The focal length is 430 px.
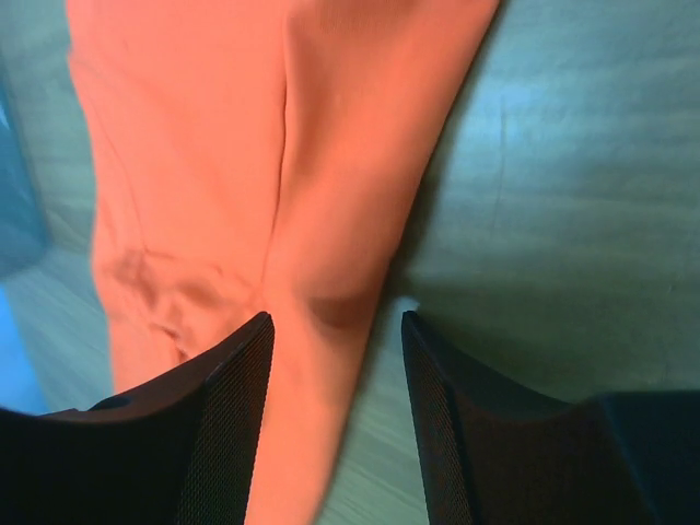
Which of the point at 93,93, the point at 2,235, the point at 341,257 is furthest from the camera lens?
the point at 2,235

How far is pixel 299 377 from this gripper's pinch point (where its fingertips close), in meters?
0.048

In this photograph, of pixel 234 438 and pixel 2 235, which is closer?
pixel 234 438

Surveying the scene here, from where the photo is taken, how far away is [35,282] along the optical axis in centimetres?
47.3

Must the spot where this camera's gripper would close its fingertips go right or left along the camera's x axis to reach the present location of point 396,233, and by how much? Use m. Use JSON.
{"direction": "right", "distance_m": 0.019}

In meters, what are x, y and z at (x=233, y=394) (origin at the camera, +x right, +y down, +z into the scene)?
(-0.028, 0.030, 0.100)

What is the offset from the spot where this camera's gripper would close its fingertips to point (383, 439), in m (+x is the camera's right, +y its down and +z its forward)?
(0.018, 0.052, 0.027)

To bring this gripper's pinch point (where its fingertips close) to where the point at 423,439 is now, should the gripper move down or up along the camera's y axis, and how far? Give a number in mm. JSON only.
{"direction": "down", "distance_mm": 25}

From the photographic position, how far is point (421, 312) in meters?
0.147

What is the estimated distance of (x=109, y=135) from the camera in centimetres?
25.0

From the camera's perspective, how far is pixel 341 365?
0.167 metres

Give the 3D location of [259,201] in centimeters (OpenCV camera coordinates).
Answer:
(-3.8, -2.6, 17.7)

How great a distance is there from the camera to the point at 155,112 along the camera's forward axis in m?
0.212

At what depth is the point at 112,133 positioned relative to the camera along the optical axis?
248 mm

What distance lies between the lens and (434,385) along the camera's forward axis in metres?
0.092

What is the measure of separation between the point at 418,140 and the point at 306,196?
0.150ft

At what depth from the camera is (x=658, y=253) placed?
0.322ft

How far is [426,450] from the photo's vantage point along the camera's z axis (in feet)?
0.345

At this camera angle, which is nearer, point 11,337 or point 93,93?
point 93,93

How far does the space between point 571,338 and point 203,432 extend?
3.76 inches

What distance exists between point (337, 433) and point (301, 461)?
35mm

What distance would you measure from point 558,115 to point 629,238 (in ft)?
0.111

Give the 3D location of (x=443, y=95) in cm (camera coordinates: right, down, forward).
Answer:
(2.4, -4.5, 11.4)

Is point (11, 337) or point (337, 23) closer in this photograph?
point (337, 23)

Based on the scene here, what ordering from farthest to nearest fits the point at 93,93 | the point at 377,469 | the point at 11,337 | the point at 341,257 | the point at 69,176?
the point at 11,337
the point at 69,176
the point at 93,93
the point at 377,469
the point at 341,257

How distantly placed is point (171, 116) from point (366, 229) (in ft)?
0.421

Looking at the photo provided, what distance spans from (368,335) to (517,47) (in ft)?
0.336
